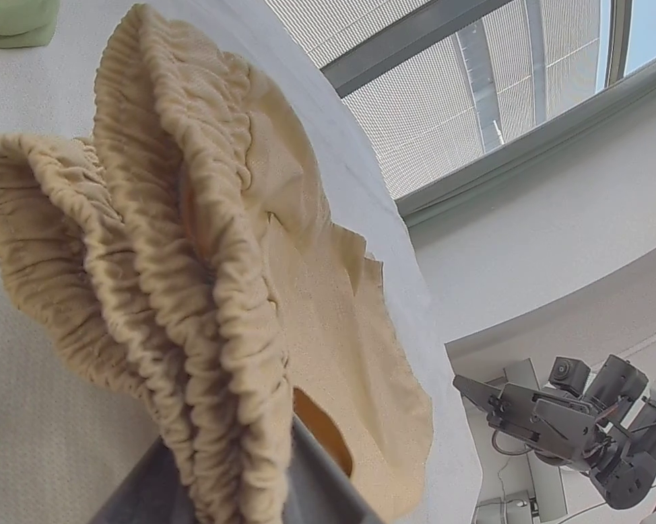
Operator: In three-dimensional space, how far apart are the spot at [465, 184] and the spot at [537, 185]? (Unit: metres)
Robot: Somewhere around 0.449 metres.
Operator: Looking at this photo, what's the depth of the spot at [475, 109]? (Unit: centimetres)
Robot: Maybe 168.6 centimetres.
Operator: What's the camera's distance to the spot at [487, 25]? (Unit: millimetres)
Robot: 1287 millimetres or so.
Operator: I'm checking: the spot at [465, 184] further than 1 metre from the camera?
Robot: yes
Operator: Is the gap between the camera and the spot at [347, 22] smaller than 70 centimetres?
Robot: no
